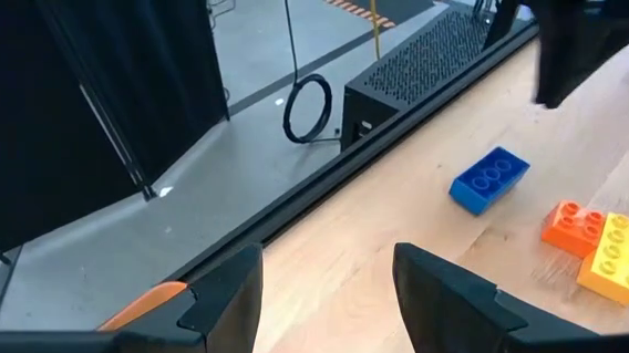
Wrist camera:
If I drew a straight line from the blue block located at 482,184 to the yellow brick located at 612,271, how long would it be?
About 10.3 cm
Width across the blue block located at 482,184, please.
About 3.3 cm
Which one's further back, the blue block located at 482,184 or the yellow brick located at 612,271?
The blue block
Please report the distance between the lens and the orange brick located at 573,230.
About 26.8 cm
